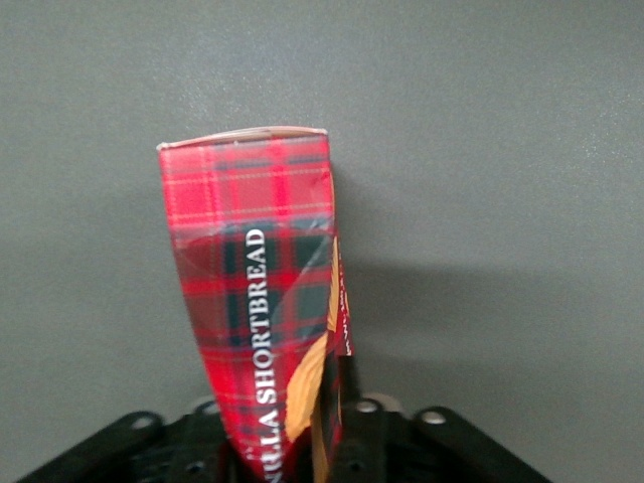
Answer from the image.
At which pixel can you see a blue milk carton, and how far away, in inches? I can't spot any blue milk carton.
depth from camera for the tartan carton
Reply in plain English. The tartan carton appears at a camera distance of 3.3 in.
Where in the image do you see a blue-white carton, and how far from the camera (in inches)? I can't see the blue-white carton here.
